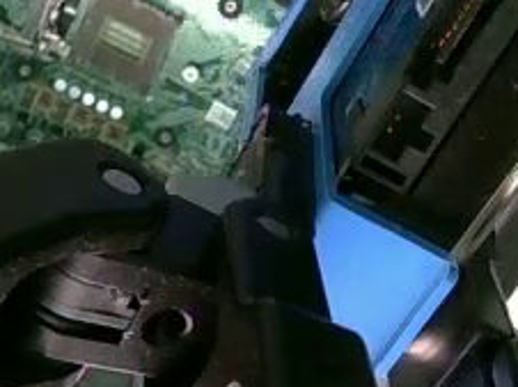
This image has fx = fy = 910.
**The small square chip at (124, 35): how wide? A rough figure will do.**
4 cm

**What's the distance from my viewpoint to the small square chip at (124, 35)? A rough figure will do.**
43 cm

